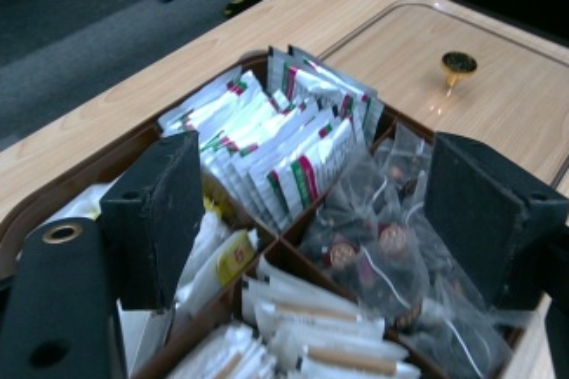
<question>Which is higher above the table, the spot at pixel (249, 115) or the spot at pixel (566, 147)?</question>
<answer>The spot at pixel (249, 115).</answer>
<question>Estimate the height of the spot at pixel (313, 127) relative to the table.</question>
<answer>Around 0.061m.</answer>
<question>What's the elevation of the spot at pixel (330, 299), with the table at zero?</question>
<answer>Around 0.054m.</answer>
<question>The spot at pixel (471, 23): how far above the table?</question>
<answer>Around 0.000m.</answer>
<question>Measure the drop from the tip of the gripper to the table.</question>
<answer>Around 0.161m.</answer>
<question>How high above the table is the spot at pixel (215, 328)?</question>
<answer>Around 0.028m.</answer>
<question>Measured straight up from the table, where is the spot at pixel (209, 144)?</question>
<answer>Around 0.055m.</answer>
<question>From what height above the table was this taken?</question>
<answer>Around 0.255m.</answer>
